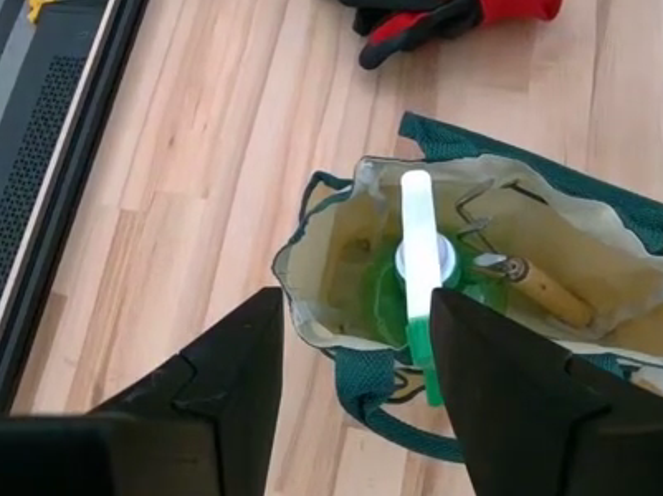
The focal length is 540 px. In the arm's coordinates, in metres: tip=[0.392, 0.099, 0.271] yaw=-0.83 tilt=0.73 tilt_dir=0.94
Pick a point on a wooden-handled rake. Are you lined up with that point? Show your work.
Wooden-handled rake: pixel (543, 288)
Spot straight below the gripper: (387, 372)
Gap right in the image ~ 0.074 m
Gap up in the image ~ 0.041 m
Image right, in the arm's axes = (cos(yaw), sin(yaw)) = (cos(-0.83), sin(-0.83)) = (0.675, -0.738)
Image up, in the arm's axes = (-sin(yaw), cos(yaw)) = (0.738, 0.675)
Move = gap right * image right + gap up * image up = 0.074 * (0.675, -0.738) + 0.041 * (0.738, 0.675) = (0.080, -0.027) m
Target = tip + move = (0.392, 0.099) + (0.080, -0.027) = (0.472, 0.072) m
Distance to move = sqrt(0.080**2 + (-0.027)**2) = 0.084 m
Lined up (within 0.02 m)? 0.084 >= 0.02, so no
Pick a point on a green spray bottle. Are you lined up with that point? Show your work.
Green spray bottle: pixel (422, 275)
Spot straight below the gripper: (387, 372)
Gap right in the image ~ 0.016 m
Gap up in the image ~ 0.033 m
Image right, in the arm's axes = (cos(yaw), sin(yaw)) = (cos(-0.83), sin(-0.83)) = (0.675, -0.738)
Image up, in the arm's axes = (-sin(yaw), cos(yaw)) = (0.738, 0.675)
Move = gap right * image right + gap up * image up = 0.016 * (0.675, -0.738) + 0.033 * (0.738, 0.675) = (0.035, 0.010) m
Target = tip + move = (0.392, 0.099) + (0.035, 0.010) = (0.427, 0.109) m
Distance to move = sqrt(0.035**2 + 0.010**2) = 0.036 m
Lined up (within 0.02 m)? 0.036 >= 0.02, so no
